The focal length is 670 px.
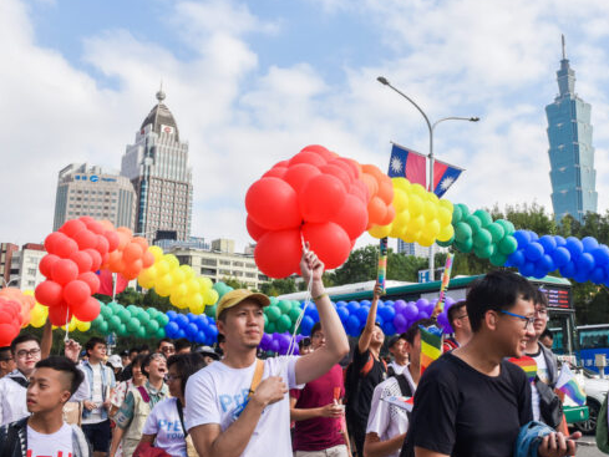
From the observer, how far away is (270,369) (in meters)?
3.46

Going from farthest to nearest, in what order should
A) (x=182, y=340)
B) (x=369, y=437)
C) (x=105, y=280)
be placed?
(x=105, y=280) → (x=182, y=340) → (x=369, y=437)

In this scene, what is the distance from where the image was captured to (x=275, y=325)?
15530 millimetres

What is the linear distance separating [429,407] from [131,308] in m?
15.2

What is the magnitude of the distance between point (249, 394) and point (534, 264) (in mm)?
8830

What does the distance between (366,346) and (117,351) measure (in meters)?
67.4

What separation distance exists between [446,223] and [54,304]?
237 inches

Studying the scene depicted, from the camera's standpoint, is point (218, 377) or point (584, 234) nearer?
point (218, 377)

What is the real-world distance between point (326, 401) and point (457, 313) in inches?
82.1

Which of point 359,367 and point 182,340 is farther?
point 182,340

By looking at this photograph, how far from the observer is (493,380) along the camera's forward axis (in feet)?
8.23

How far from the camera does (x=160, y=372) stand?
7.34 m

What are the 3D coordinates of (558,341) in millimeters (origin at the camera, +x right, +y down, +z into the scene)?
(6712, 3004, 17248)

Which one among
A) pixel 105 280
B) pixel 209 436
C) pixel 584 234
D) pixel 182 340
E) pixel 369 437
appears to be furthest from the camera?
pixel 584 234

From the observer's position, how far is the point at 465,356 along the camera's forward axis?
2.54 metres

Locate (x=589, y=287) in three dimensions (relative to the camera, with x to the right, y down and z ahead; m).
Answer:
(15.13, 3.12, 34.46)

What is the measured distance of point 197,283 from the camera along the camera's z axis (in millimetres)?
13757

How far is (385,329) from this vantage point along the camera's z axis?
15.4 metres

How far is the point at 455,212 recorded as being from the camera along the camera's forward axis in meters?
10.5

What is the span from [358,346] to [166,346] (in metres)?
5.00

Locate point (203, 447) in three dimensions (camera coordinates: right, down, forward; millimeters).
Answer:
(-447, 985, 3104)

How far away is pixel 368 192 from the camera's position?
7.54 meters

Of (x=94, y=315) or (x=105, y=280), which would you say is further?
(x=105, y=280)
